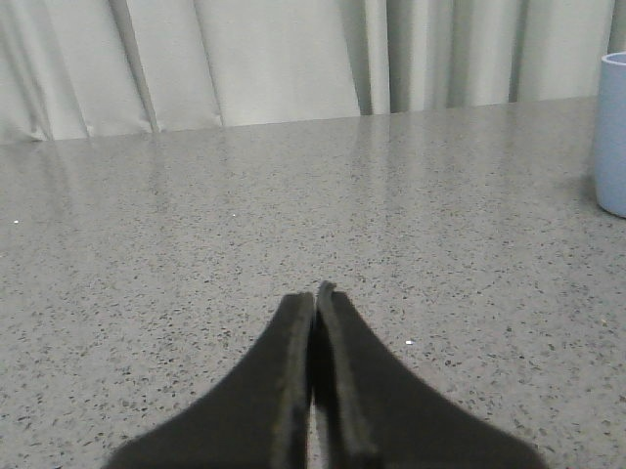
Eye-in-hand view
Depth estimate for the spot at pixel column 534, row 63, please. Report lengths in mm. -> Looking through the camera, the spot at pixel column 534, row 63 is about 677 mm away.
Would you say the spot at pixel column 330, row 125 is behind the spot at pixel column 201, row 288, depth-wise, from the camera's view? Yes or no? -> Yes.
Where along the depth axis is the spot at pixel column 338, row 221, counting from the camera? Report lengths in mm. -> The z-distance from the camera to the spot at pixel column 338, row 221 is 367 mm.
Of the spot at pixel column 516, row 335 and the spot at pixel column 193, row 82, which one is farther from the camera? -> Of the spot at pixel column 193, row 82 and the spot at pixel column 516, row 335, the one with the larger depth is the spot at pixel column 193, row 82.
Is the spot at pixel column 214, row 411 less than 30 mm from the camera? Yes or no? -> No.
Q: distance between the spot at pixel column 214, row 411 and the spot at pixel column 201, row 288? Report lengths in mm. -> Going straight from the spot at pixel column 214, row 411 to the spot at pixel column 201, row 288 covers 235 mm.
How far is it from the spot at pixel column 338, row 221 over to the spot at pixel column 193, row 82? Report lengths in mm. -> As the crow flies, the spot at pixel column 338, row 221 to the spot at pixel column 193, row 82 is 359 mm.
